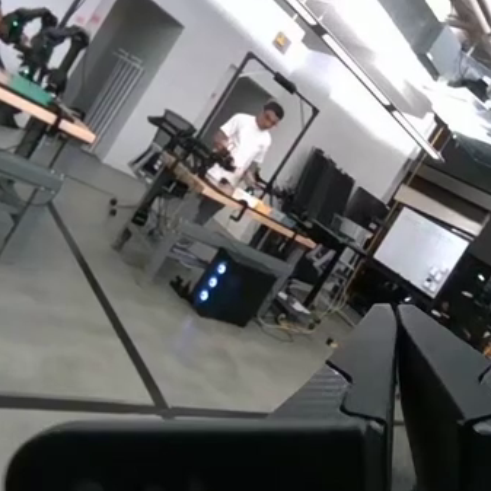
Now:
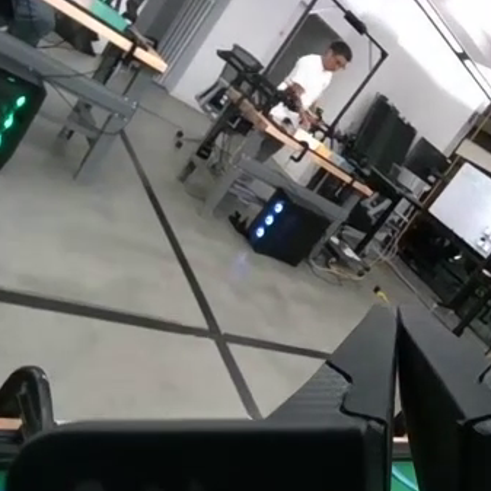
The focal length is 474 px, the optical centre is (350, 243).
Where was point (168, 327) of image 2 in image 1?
[109, 408]
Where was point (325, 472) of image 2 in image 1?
on the gripper
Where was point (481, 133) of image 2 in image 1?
[416, 178]
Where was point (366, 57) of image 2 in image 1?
[298, 114]
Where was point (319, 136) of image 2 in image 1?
[258, 193]
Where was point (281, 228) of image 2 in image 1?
[226, 288]
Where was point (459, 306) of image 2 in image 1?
hidden
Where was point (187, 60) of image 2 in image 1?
[117, 128]
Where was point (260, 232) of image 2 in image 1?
[203, 295]
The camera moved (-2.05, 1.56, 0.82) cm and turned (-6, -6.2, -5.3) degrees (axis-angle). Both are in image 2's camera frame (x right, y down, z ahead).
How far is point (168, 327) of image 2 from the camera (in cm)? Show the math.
Match in image 1: (109, 408)
Lens distortion: small
Corrected for the turn = (109, 408) rotated by (6, 6.2, 5.3) degrees = (165, 329)
Parallax in x = 165 - 168 = -3 px, too small to triangulate
Depth ~ 202.6 cm
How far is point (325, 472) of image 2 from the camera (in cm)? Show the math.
Match in image 1: it moves with the camera, so can't triangulate
Depth ~ 3.6 cm
